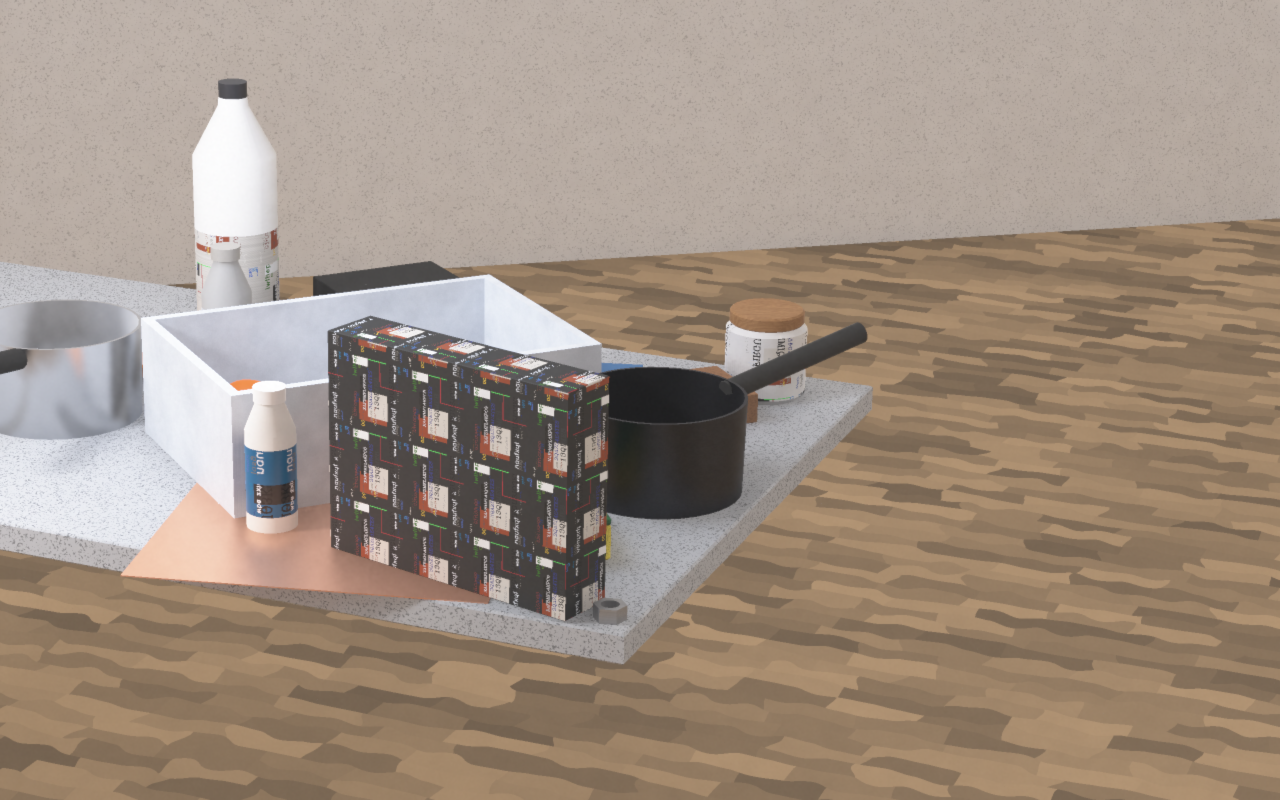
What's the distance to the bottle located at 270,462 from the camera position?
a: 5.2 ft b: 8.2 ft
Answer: b
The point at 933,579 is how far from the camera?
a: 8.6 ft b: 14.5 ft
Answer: b
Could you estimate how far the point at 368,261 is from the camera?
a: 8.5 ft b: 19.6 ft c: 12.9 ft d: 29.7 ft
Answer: b
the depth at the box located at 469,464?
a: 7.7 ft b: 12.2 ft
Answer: a
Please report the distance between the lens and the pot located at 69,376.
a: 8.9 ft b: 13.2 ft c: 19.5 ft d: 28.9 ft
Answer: a
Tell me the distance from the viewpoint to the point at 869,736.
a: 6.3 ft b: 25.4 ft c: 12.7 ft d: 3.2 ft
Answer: c
